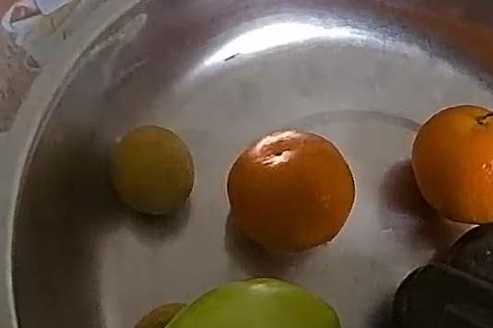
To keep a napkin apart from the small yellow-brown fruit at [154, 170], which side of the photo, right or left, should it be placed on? right
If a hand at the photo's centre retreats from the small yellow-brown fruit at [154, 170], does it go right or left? right
